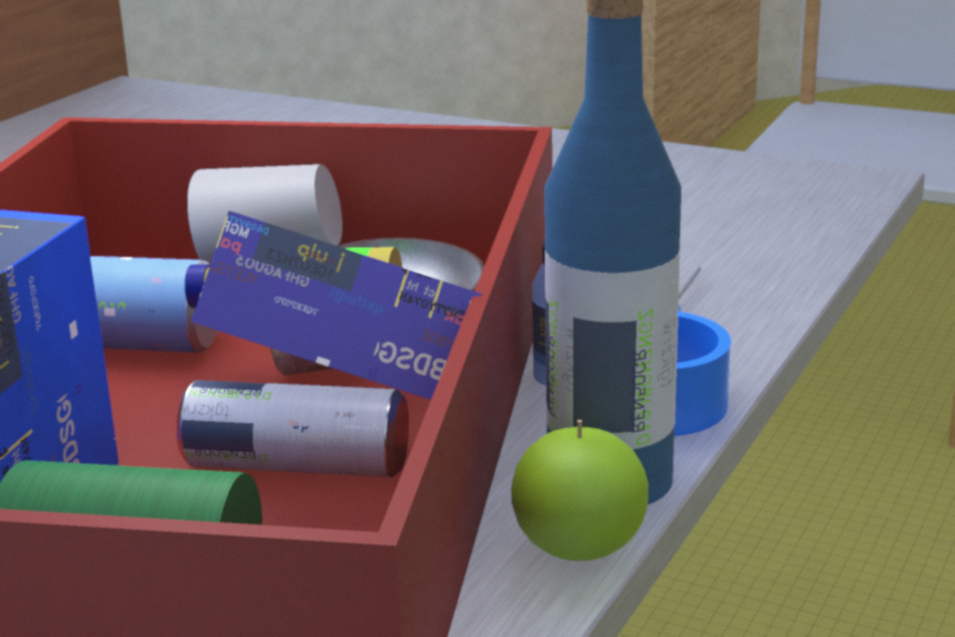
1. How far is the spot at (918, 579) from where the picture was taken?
223.0 centimetres
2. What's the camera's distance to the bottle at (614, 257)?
82.5 centimetres
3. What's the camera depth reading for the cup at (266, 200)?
114.0 centimetres
